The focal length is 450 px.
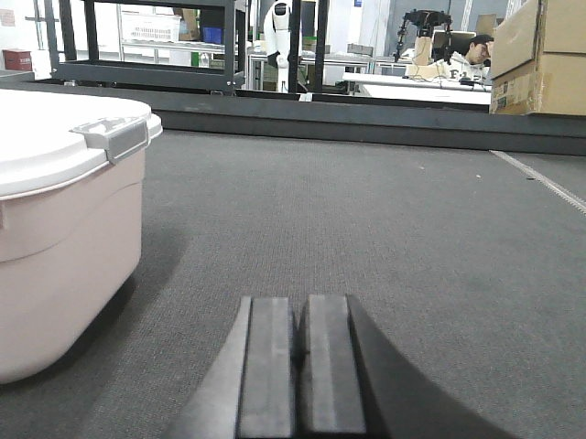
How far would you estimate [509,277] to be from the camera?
458mm

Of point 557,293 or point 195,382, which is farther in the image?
point 557,293

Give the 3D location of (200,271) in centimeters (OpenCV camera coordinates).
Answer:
(-8.9, 6.5, 43.9)

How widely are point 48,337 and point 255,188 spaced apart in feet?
1.414

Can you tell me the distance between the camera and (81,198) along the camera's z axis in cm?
28.5

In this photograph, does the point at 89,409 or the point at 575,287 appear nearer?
the point at 89,409

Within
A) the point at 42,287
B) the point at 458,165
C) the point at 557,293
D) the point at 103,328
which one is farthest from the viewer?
the point at 458,165

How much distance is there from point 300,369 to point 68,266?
0.785ft

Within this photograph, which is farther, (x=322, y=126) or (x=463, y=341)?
(x=322, y=126)

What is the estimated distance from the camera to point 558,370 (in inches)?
12.91

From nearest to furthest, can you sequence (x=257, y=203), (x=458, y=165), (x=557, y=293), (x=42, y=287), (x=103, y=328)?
1. (x=42, y=287)
2. (x=103, y=328)
3. (x=557, y=293)
4. (x=257, y=203)
5. (x=458, y=165)

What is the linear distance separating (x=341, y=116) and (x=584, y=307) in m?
0.697

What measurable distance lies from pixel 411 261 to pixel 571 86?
74.9cm

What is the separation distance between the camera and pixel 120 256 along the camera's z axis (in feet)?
1.198

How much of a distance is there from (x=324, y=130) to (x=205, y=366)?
788 mm

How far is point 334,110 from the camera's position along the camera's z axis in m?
1.022

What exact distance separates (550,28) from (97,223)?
994 millimetres

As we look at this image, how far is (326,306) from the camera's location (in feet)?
0.346

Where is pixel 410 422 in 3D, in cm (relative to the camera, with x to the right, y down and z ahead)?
(1.7, 3.2, 6.7)

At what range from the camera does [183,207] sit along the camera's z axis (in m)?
0.599

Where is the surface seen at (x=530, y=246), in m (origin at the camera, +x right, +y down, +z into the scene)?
(0.277, 0.049, 0.533)

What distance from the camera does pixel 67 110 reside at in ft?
1.298

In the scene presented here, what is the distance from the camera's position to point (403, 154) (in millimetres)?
974
